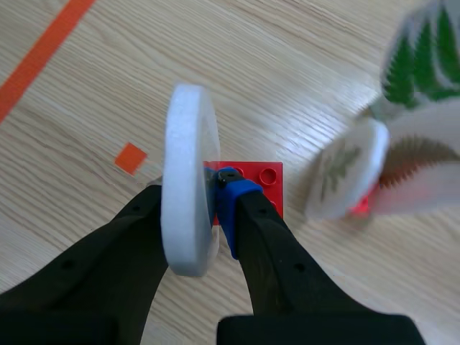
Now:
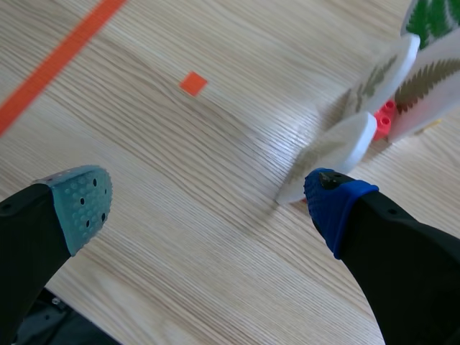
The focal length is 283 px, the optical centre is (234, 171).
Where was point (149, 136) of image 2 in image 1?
[80, 227]
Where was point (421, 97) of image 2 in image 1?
[405, 179]
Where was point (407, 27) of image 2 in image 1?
[386, 78]
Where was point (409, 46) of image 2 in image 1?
[372, 145]
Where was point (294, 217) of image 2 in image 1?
hidden
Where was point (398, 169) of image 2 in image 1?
[382, 249]
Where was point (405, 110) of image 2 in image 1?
[388, 187]
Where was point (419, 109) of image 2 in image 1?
[401, 193]
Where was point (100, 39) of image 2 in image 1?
[21, 109]
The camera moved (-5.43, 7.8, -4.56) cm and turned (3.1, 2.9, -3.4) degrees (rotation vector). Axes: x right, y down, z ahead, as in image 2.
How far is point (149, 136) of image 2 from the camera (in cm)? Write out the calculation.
In image 1: (80, 227)
Lens distortion: small
With the camera's turn undone = (80, 227) rotated by (-3.1, -2.9, 3.4) degrees = (55, 235)
Disparity in y = 235 − 136 = 99 px
Pixels from centre = 235 − 171 = 64 px
Depth = (focal length × move down − pixels from centre × move ahead) ÷ disparity = (283 × 7.8 − 64 × (-4.56)) ÷ 99 = (2207.4 − (-291.84)) ÷ 99 = 2499.24 ÷ 99 = 25.2 cm
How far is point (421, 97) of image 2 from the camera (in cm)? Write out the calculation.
In image 1: (405, 179)
Lens distortion: small
With the camera's turn undone = (405, 179) rotated by (-3.1, -2.9, 3.4) degrees = (385, 203)
Disparity in y = 203 − 97 = 106 px
Pixels from centre = 203 − 171 = 32 px
Depth = (focal length × move down − pixels from centre × move ahead) ÷ disparity = (283 × 7.8 − 32 × (-4.56)) ÷ 106 = (2207.4 − (-145.92)) ÷ 106 = 2353.32 ÷ 106 = 22.2 cm
